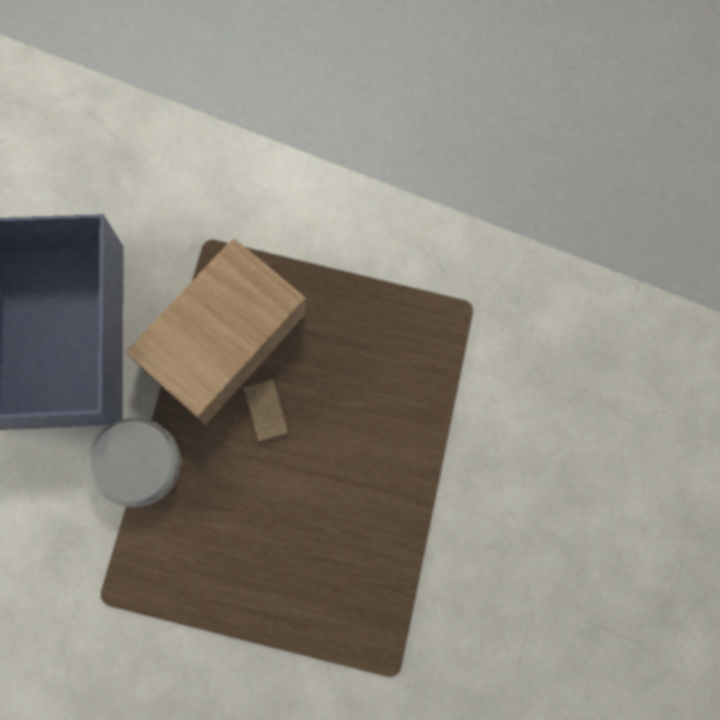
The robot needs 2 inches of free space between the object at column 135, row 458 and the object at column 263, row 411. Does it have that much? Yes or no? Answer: yes
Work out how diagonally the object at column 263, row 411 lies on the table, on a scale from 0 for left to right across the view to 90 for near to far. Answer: 73°
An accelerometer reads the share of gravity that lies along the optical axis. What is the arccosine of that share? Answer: 13°
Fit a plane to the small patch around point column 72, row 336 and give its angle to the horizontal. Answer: 0°
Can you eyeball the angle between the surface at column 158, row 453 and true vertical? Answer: 90°
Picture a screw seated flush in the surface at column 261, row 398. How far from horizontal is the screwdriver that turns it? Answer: 90°
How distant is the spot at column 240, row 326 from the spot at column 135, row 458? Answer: 6 inches
